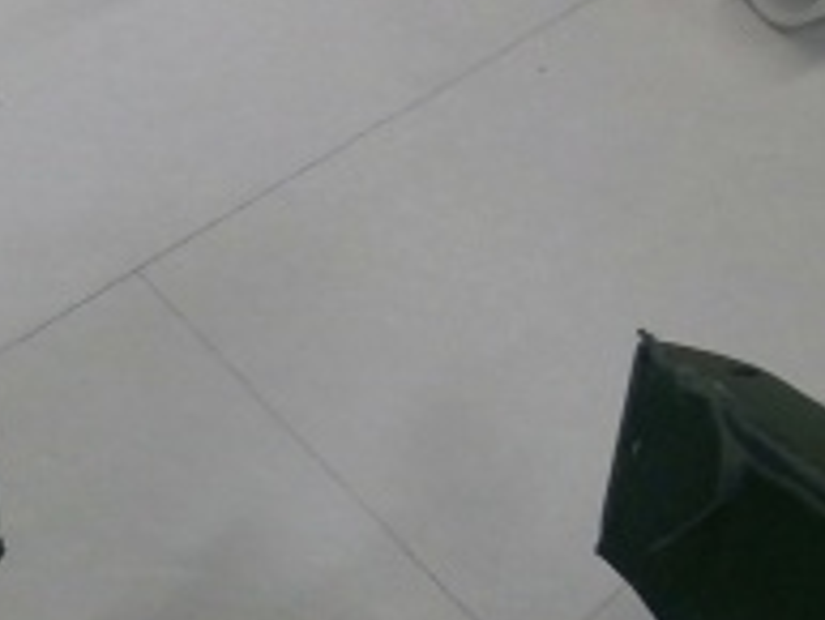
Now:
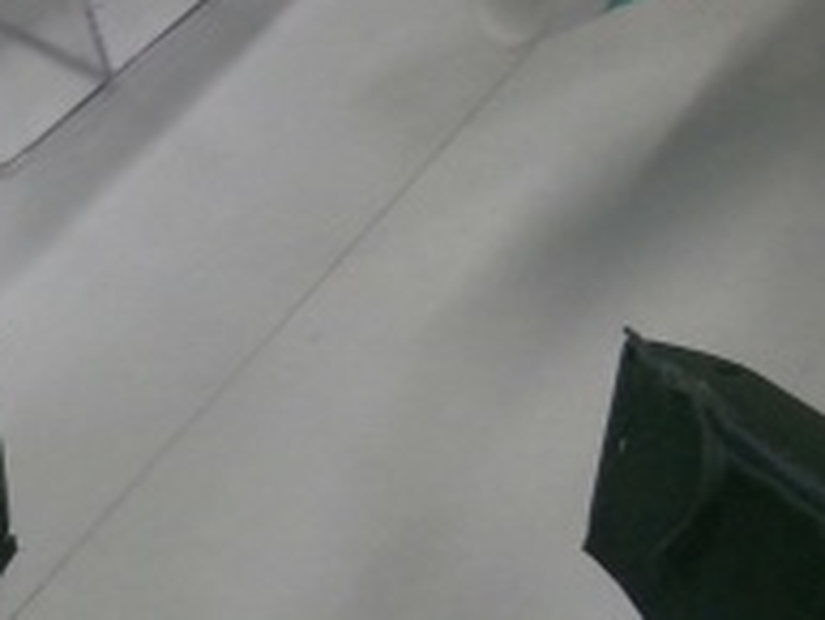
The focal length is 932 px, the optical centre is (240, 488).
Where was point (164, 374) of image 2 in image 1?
[377, 63]
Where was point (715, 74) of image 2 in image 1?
out of view
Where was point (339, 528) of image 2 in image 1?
[546, 232]
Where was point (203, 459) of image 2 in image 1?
[408, 144]
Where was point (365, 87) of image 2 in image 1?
out of view
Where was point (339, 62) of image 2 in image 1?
out of view
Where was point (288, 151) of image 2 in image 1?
out of view
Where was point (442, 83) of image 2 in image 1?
out of view
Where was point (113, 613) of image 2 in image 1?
[293, 257]
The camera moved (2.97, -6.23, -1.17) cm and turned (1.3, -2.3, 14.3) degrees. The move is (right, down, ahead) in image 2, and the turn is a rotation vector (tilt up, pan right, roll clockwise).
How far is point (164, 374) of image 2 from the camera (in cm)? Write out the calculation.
In image 1: (377, 63)
Lens distortion: small
Without the rotation = (377, 63) rotated by (-1.3, 2.3, -14.3) degrees = (307, 61)
Parallax in y = 61 - 374 = -313 px
Pixels from centre = 61 - 488 = -427 px
Depth = (focal length * move down - pixels from centre * move ahead) / parallax = (932 * (-6.23) - (-427) * (-1.17)) / (-313) = (-5806.36 - 499.59) / (-313) = -6305.95 / (-313) = 20.1 cm
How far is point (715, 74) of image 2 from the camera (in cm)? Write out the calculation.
In image 1: out of view, so can't triangulate
Estimated depth: about 21.4 cm
